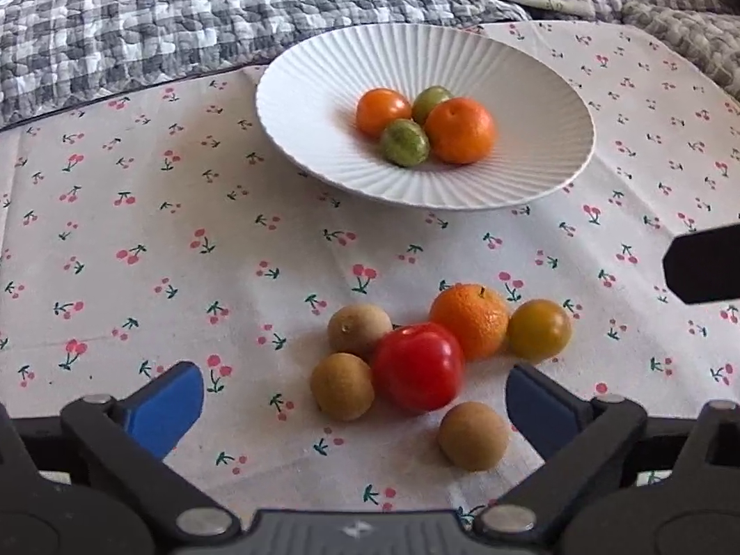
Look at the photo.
**Question:** If I want a cropped picture showing the red tomato at (420, 366) without the yellow-brown tomato at (539, 329), should I cut from the left or right side?
**Answer:** Right.

**Question:** Starting above the yellow-brown tomato at (539, 329), does the gripper need to move right in the image to reach the red tomato at (420, 366)?
**Answer:** No.

